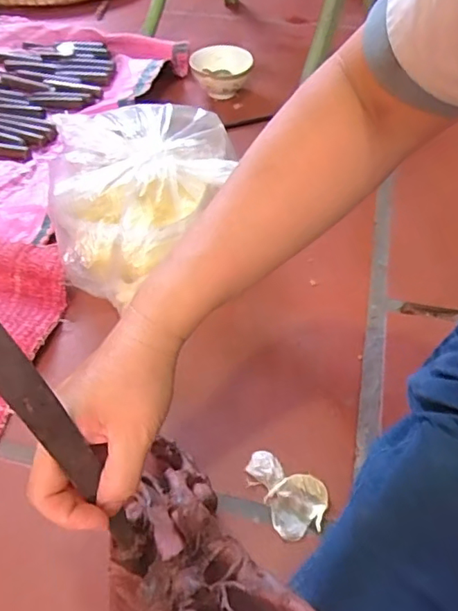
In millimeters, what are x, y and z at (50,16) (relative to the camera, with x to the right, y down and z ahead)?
(-376, -605, 1100)

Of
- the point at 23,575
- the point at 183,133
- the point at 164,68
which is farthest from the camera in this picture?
the point at 164,68

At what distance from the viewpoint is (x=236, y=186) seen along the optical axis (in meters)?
0.327

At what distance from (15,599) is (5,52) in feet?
3.116

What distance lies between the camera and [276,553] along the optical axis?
456 millimetres

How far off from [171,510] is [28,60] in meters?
0.917

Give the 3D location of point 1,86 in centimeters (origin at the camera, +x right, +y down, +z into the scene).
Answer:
(-39.9, -38.4, 92.0)

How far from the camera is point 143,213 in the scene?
525 mm

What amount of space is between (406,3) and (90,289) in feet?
1.408

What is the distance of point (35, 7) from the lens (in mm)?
1127

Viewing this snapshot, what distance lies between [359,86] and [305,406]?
0.333 m

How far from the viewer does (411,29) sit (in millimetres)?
261

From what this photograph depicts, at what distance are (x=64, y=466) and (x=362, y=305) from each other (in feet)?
1.476

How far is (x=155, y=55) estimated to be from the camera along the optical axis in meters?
0.938

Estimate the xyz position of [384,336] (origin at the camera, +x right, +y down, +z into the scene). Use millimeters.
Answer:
(174, 35, 605)

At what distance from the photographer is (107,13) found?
1.131 metres

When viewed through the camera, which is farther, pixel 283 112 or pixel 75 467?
pixel 283 112

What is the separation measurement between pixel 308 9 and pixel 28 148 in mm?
684

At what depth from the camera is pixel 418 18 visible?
0.257m

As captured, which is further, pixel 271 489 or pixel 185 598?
pixel 271 489

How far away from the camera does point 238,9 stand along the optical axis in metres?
1.154

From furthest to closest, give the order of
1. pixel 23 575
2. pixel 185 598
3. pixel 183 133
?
pixel 183 133, pixel 23 575, pixel 185 598

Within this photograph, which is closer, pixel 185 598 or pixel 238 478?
pixel 185 598
